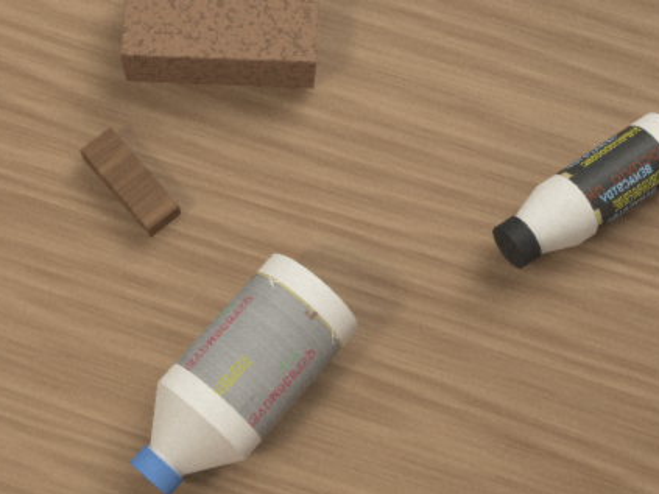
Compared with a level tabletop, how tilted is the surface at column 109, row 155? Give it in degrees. 0
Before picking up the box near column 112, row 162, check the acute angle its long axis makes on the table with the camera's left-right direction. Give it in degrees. 49
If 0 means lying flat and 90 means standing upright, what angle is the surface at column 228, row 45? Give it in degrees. 0
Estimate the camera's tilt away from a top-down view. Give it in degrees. 17
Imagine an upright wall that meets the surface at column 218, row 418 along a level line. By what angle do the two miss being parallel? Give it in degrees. 71
